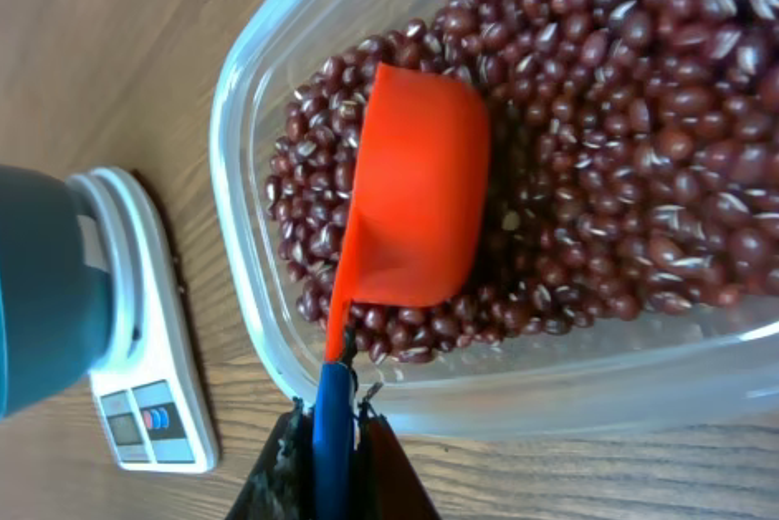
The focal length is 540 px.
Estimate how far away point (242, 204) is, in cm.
16.7
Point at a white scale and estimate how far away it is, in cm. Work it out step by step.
Location: (144, 375)
Endpoints: (95, 169), (167, 470)
Size in the image = √((167 - 95)² + (470 - 169)²) = 309 px
Real size ≈ 21.2 cm
Depth = focal length · real size / size in the image = 540 · 21.2 / 309 = 37.0 cm
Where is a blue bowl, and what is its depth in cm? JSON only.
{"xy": [30, 290], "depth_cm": 29.0}
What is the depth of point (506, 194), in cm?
13.6
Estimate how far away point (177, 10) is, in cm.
32.8
